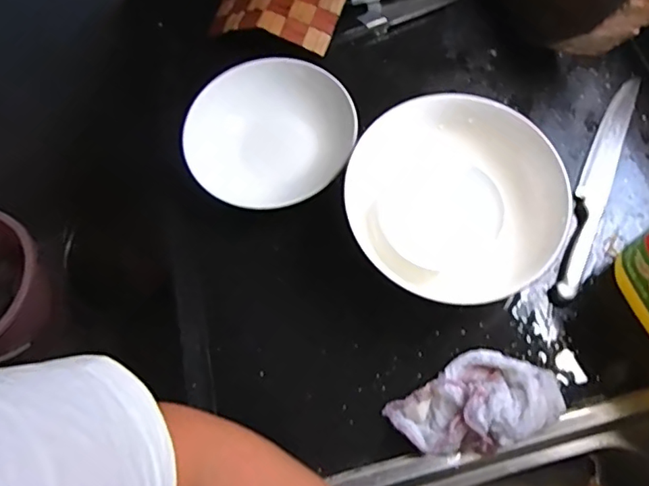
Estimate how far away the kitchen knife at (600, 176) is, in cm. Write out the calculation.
Edge pixels: (627, 79), (556, 304)
True size parallel to the image plane: about 25.3 cm
Apparent size = sqrt((627 - 556)^2 + (304 - 79)^2) = 236 px
Focal length: about 540 px
Depth = focal length * true size / apparent size = 540 * 25.3 / 236 = 57.9 cm
